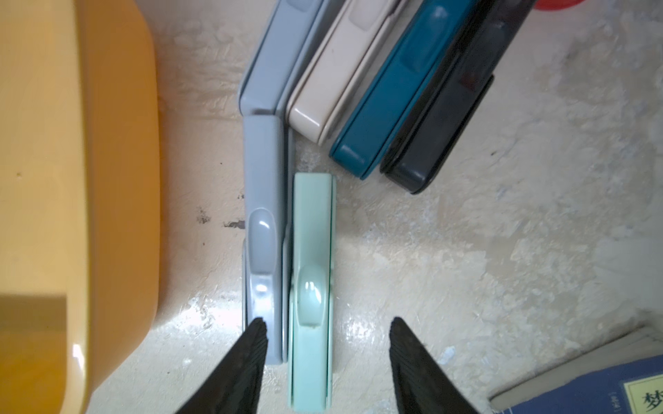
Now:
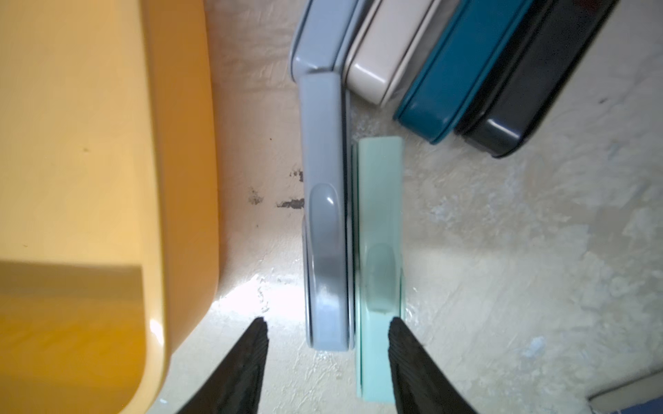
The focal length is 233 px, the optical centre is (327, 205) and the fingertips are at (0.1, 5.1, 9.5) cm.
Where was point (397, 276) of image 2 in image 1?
[326, 293]
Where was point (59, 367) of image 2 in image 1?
out of view
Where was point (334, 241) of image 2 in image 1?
[271, 261]
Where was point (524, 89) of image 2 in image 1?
[427, 142]
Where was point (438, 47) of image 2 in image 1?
[362, 102]
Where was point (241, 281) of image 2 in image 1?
[185, 298]
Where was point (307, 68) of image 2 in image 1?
[253, 109]
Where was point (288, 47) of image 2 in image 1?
[241, 83]
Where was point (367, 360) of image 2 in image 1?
[298, 372]
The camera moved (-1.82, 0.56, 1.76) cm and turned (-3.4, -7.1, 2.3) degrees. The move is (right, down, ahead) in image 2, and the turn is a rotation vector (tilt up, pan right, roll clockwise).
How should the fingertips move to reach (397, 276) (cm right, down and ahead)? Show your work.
Same point in image 1: (326, 293)
Lens distortion: small
Corrected for the turn = (326, 293) rotated by (3.4, 7.1, -2.3) degrees = (358, 278)
Parallax in x = 358 - 397 = -39 px
Pixels from centre = 358 - 327 = 31 px
Depth = (focal length * move right - pixels from centre * move ahead) / parallax = (233 * (-1.82) - 31 * 1.76) / (-39) = (-424.06 - 54.56) / (-39) = -478.62 / (-39) = 12.3 cm
Right of the camera ~ 3.7 cm
Down from the camera ~ 3.5 cm
From the fingertips = (right, down, depth) - fingertips = (3.7, 3.5, 12.3) - (0.1, 5.1, 9.5) = (3.6, -1.6, 2.8) cm
Between the fingers? no
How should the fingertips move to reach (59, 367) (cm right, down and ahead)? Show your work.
Same point in image 1: out of view, so can't triangulate
Depth by eye ~ 14.3 cm
Right of the camera ~ -16.5 cm
Down from the camera ~ 9.3 cm
From the fingertips = (right, down, depth) - fingertips = (-16.5, 9.3, 14.3) - (0.1, 5.1, 9.5) = (-16.6, 4.2, 4.8) cm
Between the fingers? no
